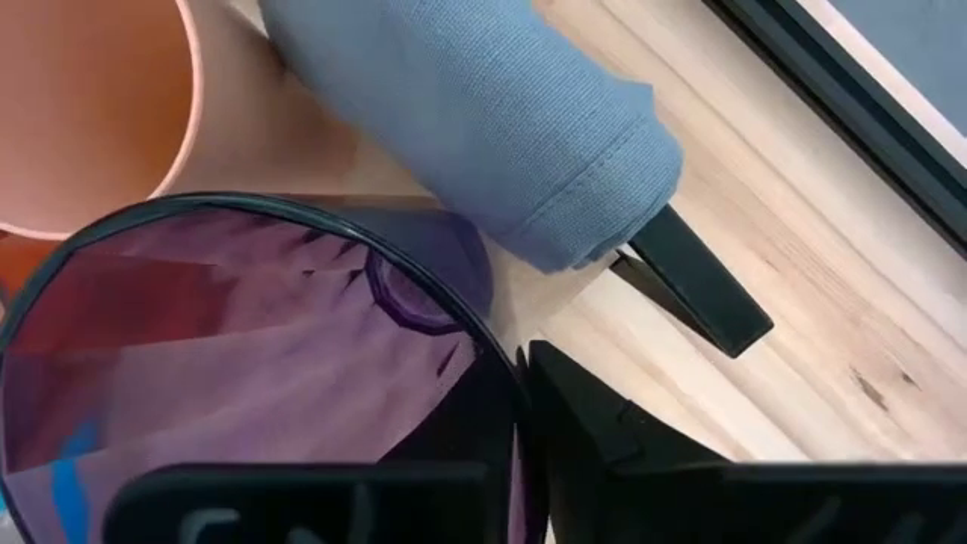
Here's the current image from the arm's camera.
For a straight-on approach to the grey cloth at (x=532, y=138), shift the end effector 0.0 centimeters right and 4.7 centimeters up.
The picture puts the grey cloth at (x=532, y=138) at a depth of 9.7 centimeters.
